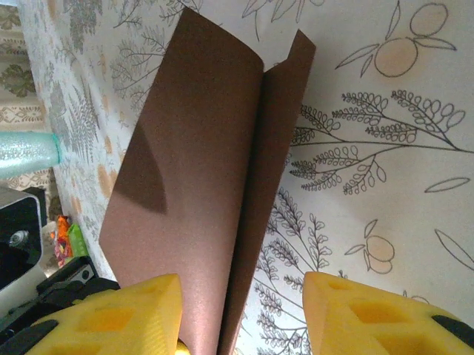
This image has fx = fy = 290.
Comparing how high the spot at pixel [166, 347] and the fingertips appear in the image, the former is lower.
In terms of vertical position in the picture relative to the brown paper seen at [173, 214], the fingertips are further down.
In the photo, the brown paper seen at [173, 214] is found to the left of the gripper.
